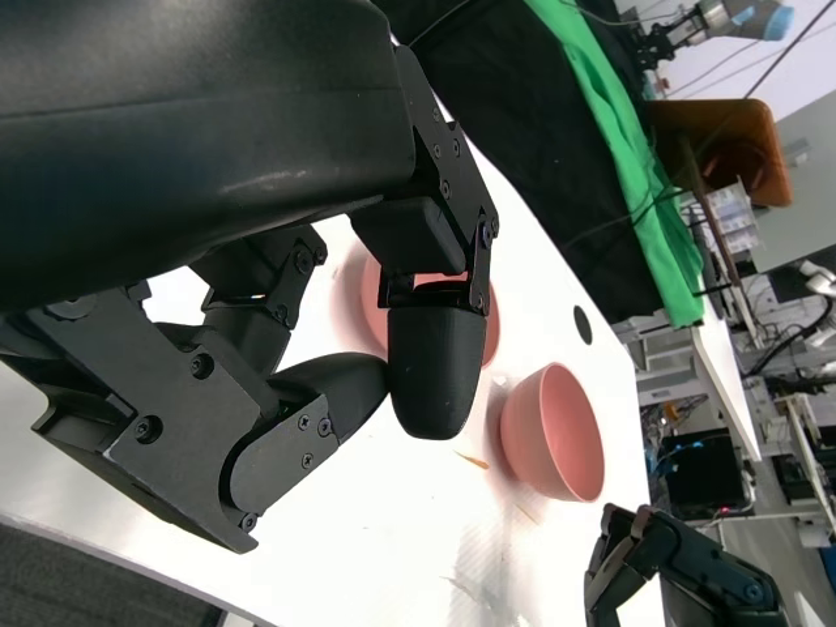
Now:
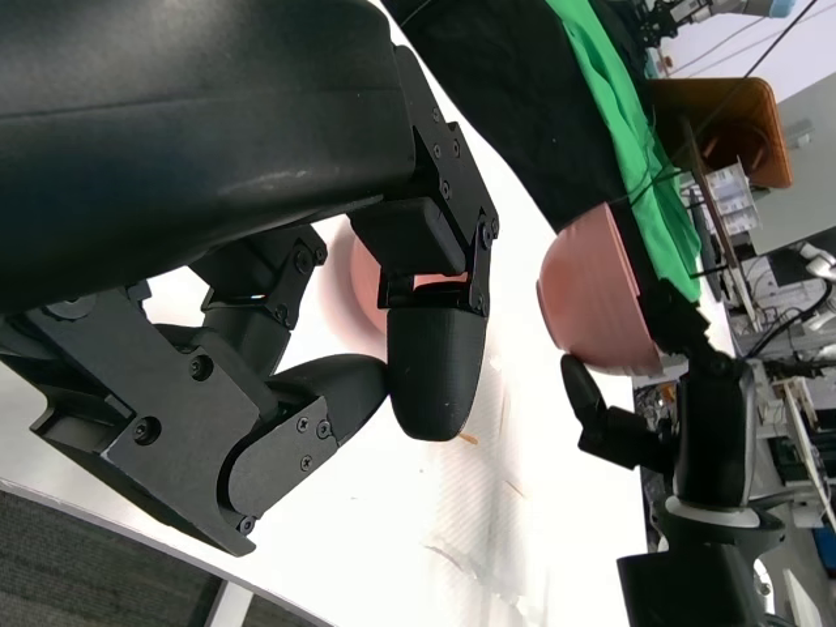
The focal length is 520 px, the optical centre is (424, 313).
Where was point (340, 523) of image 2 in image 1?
[353, 553]
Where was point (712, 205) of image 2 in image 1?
[714, 224]
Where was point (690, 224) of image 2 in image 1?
[691, 242]
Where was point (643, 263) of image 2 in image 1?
[645, 281]
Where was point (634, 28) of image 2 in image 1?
[632, 51]
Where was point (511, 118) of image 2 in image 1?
[513, 139]
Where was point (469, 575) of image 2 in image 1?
[483, 605]
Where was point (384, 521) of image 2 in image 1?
[397, 551]
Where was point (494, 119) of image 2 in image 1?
[497, 140]
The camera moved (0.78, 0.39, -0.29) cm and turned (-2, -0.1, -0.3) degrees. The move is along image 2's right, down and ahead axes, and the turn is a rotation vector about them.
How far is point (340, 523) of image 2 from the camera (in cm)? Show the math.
Match in image 1: (353, 553)
Lens distortion: small
Without the rotation = (353, 553) rotated by (2, 0.1, 0.3) degrees = (354, 531)
Disparity in x = 354 - 340 = 14 px
Pixels from centre = 354 - 424 = -70 px
Depth = (focal length × move right - pixels from centre × move ahead) / disparity = (520 × 0.78 - (-70) × (-0.29)) / 14 = (405.6 - 20.3) / 14 = 385.3 / 14 = 27.5 cm
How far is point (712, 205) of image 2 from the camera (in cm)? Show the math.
Match in image 1: (714, 224)
Lens distortion: small
Without the rotation = (714, 224) rotated by (2, 0.1, 0.3) degrees = (718, 207)
Disparity in x = 718 - 712 = 6 px, too small to triangulate
Depth ≈ 94.8 cm
